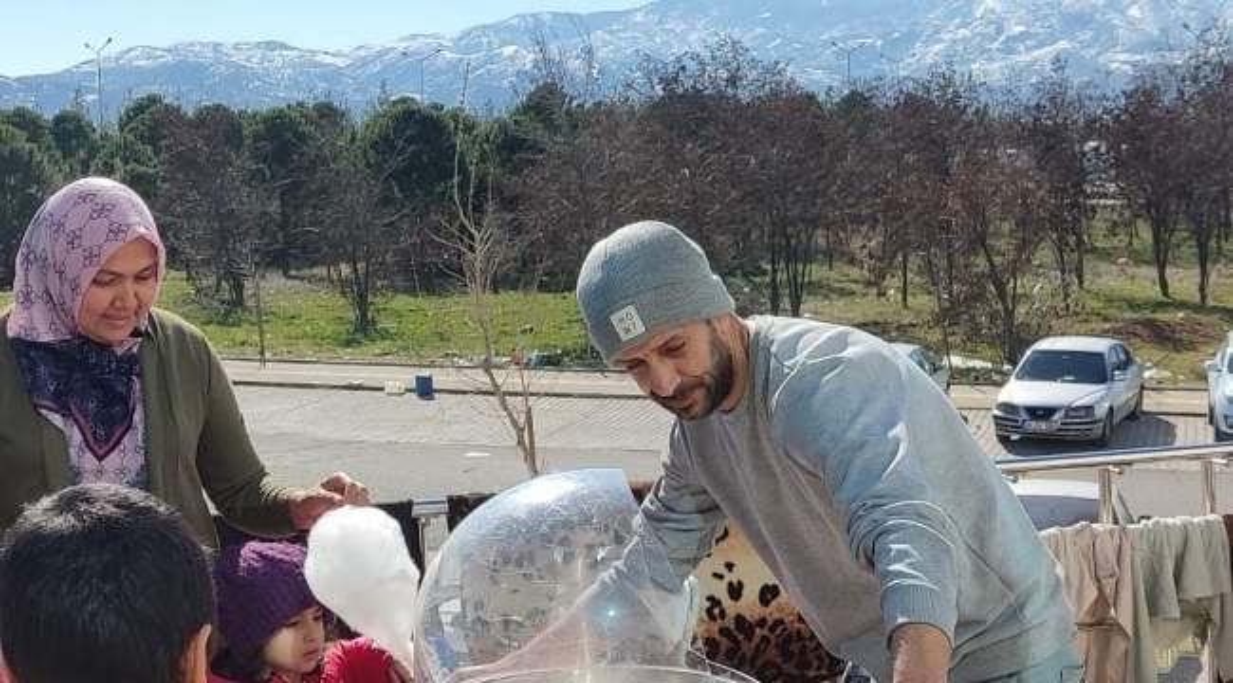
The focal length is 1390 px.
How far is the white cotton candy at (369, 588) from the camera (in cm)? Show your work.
Endpoints: (326, 513), (411, 671)
Real size ≈ 36.0 cm
Apparent size = √((411 − 326)² + (671 − 513)²) = 179 px
Depth = focal length × real size / apparent size = 1390 × 36.0 / 179 = 279.6 cm
